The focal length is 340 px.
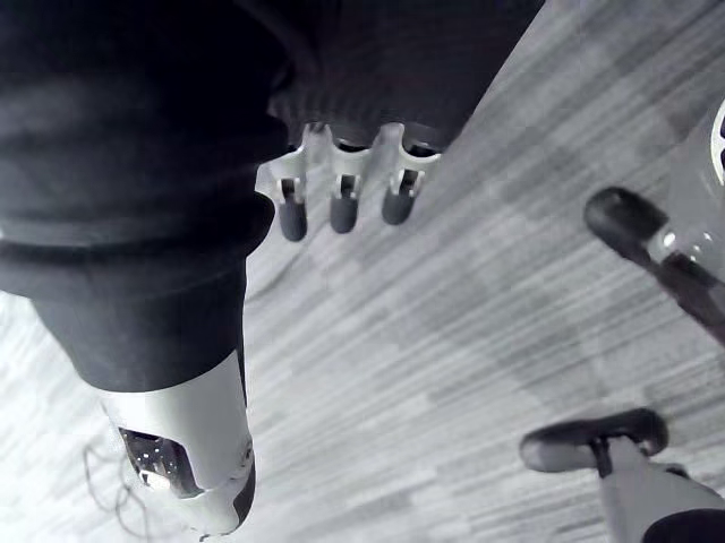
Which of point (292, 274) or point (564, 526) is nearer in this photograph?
point (564, 526)

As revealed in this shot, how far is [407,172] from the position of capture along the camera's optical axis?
145 mm

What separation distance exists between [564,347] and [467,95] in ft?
1.921

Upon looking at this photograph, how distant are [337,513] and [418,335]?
45.3 cm

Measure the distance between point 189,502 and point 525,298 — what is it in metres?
0.594

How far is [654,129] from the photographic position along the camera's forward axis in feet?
1.601

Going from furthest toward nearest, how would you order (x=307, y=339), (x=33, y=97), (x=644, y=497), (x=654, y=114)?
(x=307, y=339) > (x=654, y=114) > (x=644, y=497) > (x=33, y=97)

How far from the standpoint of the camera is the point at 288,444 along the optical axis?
32.15 inches

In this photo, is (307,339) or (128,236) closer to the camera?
(128,236)

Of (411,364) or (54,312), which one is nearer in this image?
(54,312)

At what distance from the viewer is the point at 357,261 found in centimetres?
71.3

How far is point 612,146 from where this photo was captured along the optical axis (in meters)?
0.512

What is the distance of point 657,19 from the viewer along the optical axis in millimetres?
475

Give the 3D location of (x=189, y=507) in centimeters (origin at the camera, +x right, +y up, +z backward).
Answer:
(-3.7, -5.1, -7.7)

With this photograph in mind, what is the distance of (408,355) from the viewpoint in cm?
66.8

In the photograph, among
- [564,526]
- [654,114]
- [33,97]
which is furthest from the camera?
[564,526]

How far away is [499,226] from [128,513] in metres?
1.486

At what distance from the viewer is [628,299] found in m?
0.516

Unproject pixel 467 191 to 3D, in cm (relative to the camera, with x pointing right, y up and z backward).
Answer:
(20.1, 16.2, -60.7)

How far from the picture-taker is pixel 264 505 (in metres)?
0.860

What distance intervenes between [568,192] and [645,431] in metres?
0.378

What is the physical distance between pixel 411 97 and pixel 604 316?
0.599 meters

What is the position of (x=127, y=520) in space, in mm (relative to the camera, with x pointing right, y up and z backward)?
(-790, -833, -1176)
